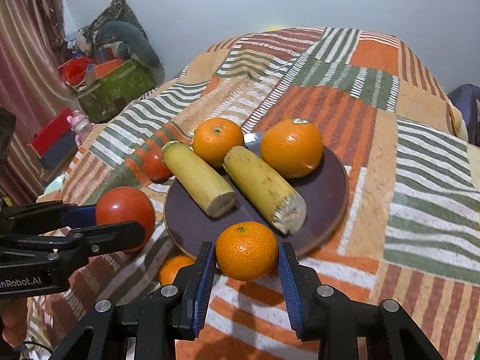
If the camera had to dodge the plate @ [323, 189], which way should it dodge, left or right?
left

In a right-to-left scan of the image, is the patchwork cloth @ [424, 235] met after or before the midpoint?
before

